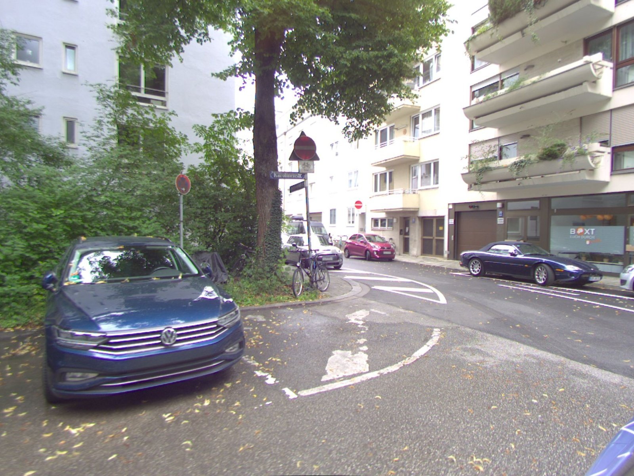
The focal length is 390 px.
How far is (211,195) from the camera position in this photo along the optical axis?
1170cm

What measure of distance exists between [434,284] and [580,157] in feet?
21.4

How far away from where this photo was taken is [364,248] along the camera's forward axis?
71.6 ft

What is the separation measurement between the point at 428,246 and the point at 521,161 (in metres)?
8.82

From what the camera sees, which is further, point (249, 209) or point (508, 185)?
point (508, 185)

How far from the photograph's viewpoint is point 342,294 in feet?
31.5

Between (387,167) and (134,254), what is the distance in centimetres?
2233

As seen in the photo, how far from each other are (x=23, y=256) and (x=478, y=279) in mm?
11793

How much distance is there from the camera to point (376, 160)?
24.7 meters

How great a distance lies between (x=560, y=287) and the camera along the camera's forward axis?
35.8ft

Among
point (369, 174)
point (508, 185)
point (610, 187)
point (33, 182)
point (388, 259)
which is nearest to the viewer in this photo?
point (33, 182)

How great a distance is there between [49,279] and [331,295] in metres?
6.25

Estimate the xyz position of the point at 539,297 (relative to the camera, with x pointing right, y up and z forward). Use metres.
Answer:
(5.04, -1.30, 8.89)

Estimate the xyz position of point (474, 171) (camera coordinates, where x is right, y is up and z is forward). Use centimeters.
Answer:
(669, 269, 1663)

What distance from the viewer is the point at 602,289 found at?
35.7 feet

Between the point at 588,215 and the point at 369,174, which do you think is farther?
the point at 369,174

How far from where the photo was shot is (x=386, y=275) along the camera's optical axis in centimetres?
1362

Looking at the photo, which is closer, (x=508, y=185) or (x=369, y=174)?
(x=508, y=185)

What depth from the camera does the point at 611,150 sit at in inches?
530

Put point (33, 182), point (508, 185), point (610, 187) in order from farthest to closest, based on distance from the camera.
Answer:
point (508, 185) > point (610, 187) > point (33, 182)

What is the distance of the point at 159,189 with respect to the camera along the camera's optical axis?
32.8 feet

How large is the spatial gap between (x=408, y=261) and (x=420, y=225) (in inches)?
122

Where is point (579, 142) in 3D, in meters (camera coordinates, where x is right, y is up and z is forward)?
(9.67, 3.40, 14.40)
